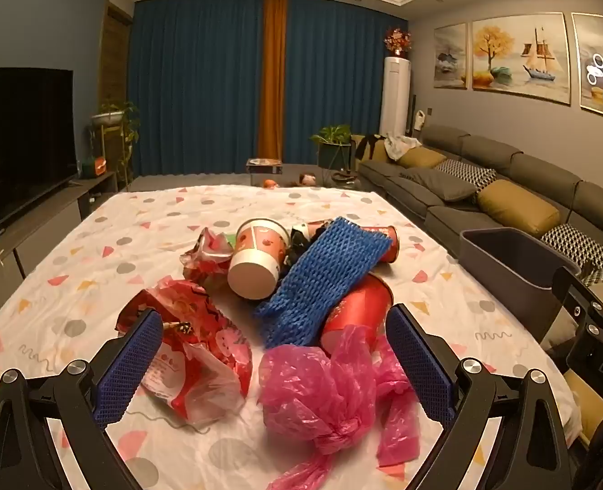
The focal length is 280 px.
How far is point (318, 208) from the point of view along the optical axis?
0.655 metres

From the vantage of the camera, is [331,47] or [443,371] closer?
[443,371]

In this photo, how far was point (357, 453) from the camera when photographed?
0.177m

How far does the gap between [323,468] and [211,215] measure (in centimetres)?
51.7

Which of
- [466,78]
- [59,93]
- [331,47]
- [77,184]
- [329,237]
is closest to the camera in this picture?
[329,237]

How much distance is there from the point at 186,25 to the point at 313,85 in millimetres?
1766

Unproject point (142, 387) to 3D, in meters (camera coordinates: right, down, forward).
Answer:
(-0.148, 0.139, 0.206)

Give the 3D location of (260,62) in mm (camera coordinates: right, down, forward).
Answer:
(-434, -2157, 2740)

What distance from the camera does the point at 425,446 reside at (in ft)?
0.582

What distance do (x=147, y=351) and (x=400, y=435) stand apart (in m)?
0.209

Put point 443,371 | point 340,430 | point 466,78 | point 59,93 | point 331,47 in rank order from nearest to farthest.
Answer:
1. point 443,371
2. point 340,430
3. point 59,93
4. point 466,78
5. point 331,47

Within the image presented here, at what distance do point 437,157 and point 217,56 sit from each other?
2663mm

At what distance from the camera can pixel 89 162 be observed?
1.584 meters

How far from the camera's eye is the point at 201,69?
2.622m

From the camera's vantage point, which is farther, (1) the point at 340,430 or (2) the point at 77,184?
(2) the point at 77,184

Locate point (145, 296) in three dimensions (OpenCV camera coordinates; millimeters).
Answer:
(-141, 49, 220)

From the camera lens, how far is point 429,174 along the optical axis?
1.971m

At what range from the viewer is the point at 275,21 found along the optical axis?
98.94 inches

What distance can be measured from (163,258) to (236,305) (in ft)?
0.542

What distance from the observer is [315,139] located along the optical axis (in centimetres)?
154.8

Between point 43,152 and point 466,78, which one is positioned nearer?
point 43,152

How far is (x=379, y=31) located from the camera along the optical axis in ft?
9.023

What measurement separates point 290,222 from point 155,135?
3149 millimetres
